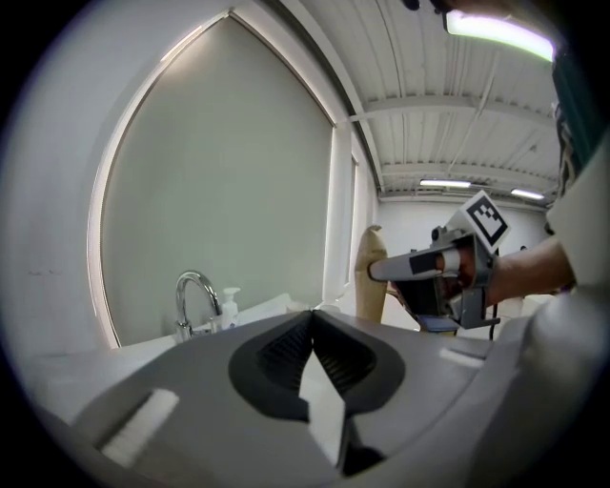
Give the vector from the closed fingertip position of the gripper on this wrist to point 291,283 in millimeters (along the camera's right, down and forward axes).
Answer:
(-121, 244, 897)

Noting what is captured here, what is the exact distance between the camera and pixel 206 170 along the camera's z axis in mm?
471

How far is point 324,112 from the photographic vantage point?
4.266 ft

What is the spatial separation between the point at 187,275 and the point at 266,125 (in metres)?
0.89

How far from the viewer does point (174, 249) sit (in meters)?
0.40

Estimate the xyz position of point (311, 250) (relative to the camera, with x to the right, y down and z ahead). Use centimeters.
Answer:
(3.7, 6.8, 123.8)

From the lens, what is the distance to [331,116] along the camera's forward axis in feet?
4.50

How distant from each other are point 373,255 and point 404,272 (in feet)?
0.15

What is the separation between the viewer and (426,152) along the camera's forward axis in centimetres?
202.6

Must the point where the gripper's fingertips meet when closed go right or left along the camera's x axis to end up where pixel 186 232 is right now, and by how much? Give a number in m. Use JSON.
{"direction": "left", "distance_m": 0.447}

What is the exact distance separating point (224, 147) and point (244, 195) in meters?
0.24

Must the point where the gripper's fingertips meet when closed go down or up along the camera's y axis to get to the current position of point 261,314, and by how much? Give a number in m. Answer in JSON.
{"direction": "down", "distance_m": 0.247}

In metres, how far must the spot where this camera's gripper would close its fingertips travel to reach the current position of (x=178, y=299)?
0.35

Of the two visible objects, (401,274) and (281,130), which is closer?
(401,274)

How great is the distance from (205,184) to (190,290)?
1.364 feet

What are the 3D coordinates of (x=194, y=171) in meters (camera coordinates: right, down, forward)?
(-0.427, -0.272, 0.433)

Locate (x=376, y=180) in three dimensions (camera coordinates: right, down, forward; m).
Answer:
(1.811, -1.624, 3.390)

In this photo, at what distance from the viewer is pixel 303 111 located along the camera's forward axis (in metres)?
1.00

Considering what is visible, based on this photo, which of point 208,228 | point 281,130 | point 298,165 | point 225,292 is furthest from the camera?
point 298,165

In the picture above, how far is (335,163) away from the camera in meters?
1.51

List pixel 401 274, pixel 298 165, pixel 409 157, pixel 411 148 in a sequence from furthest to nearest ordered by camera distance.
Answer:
pixel 409 157 > pixel 411 148 > pixel 298 165 > pixel 401 274

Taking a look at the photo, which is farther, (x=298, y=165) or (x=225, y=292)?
(x=298, y=165)

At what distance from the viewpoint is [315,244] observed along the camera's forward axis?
1.30 metres

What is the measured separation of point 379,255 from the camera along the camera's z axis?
0.575ft

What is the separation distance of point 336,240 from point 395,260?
4.428 ft

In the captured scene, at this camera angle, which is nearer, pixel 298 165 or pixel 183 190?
pixel 183 190

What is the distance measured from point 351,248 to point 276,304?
1835 mm
